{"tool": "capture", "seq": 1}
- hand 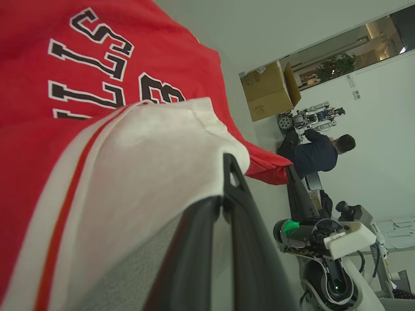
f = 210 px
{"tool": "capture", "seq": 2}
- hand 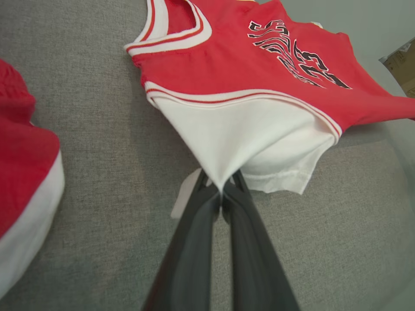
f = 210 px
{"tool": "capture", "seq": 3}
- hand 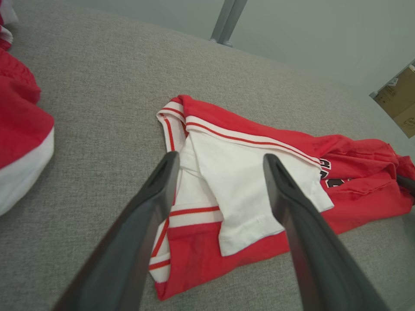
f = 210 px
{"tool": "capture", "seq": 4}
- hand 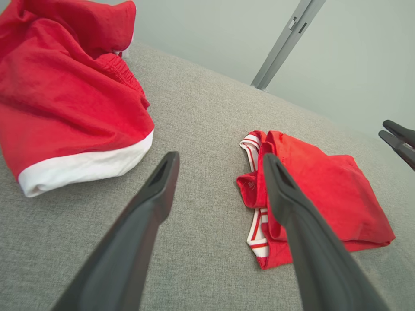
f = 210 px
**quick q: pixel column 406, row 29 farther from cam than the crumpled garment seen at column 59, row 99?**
yes

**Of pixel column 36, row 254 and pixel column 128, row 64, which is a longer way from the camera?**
pixel column 128, row 64

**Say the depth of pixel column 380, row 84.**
0.7 meters

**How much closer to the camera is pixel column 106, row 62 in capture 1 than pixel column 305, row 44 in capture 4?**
0.4 meters

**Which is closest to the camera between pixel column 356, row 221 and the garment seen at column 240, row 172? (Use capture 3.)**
the garment seen at column 240, row 172

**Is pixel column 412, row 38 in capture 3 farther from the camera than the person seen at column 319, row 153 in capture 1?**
no

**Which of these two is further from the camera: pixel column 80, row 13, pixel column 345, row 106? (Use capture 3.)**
pixel column 345, row 106

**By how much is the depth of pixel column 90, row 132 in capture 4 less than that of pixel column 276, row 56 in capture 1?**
0.8 meters

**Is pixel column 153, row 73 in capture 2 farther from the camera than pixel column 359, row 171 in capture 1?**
no

